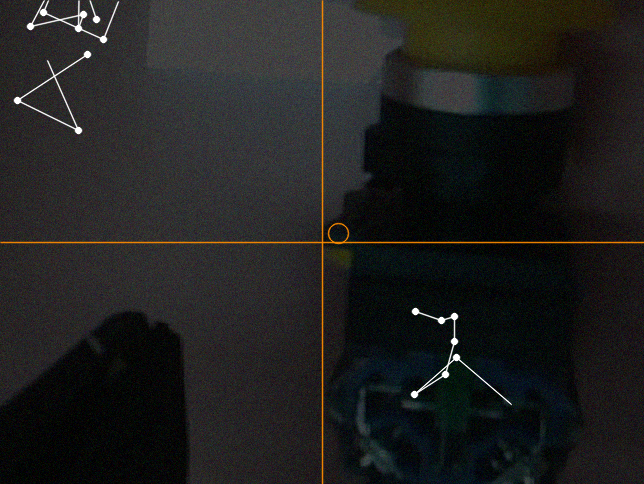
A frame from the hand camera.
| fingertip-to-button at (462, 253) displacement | Right by 0.004m, up by 0.005m, forward by 0.021m. |
